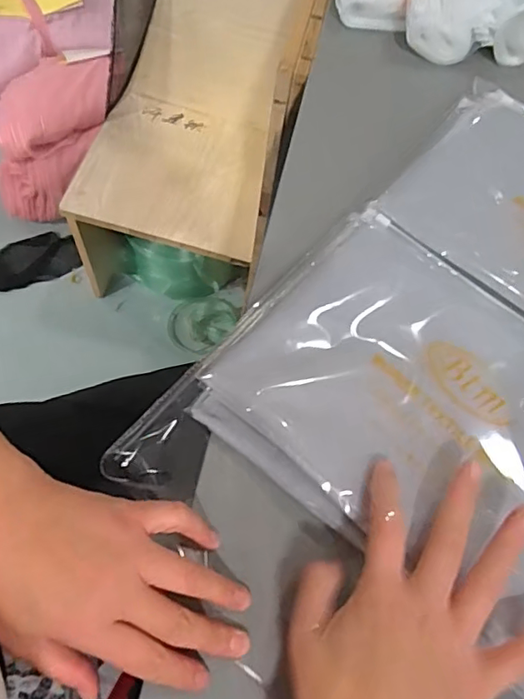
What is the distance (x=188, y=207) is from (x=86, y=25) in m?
0.680

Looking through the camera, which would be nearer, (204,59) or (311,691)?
(311,691)

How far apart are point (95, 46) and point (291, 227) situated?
104.7 centimetres

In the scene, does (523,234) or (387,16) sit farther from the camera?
(387,16)

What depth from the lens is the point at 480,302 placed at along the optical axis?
0.419 metres

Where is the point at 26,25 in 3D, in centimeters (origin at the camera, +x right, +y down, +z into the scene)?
(-54.4, -74.9, 117.8)

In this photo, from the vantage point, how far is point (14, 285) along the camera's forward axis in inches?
46.46

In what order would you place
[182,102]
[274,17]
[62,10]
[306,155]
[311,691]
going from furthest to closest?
[62,10] > [182,102] > [274,17] > [306,155] > [311,691]

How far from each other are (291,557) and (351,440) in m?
0.085

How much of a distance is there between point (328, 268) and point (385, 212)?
7.3cm

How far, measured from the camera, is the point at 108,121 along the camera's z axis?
3.217ft

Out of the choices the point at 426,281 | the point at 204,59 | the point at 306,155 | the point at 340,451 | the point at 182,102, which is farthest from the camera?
the point at 182,102

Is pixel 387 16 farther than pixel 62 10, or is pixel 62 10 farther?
pixel 62 10

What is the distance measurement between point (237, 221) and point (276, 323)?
572 mm

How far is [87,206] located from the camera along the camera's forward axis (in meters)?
0.895

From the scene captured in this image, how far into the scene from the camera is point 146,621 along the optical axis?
1.045ft

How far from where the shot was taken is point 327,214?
1.533ft

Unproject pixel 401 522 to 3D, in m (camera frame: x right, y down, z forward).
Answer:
(0.083, 0.103, 0.341)

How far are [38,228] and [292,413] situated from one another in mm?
1054

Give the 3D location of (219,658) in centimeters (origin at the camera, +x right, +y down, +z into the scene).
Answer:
(-2.6, 18.5, 34.6)

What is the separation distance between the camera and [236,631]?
0.352 metres

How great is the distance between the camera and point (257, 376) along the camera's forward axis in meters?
0.381

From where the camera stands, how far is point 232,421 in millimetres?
389
